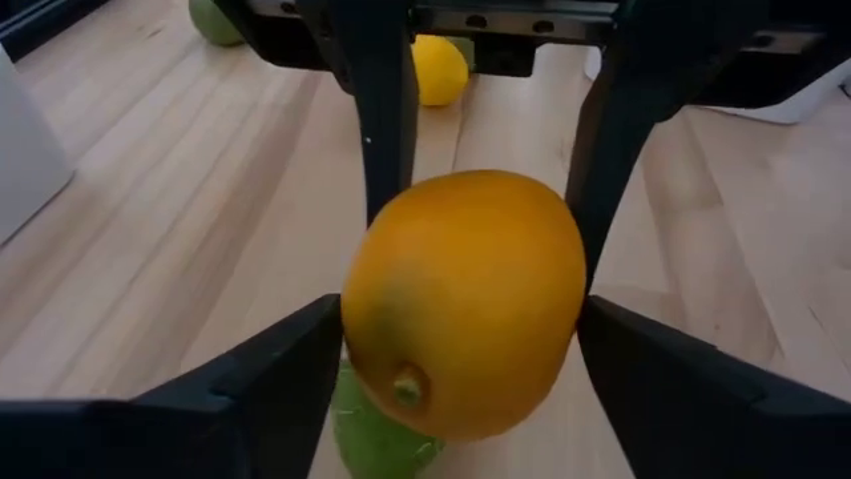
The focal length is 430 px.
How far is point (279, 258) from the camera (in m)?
0.247
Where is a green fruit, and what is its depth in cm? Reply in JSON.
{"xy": [386, 451], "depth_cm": 15.5}
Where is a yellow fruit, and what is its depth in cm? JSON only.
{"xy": [466, 286], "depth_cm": 8.6}
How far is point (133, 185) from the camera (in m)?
0.279
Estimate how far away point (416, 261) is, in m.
0.088
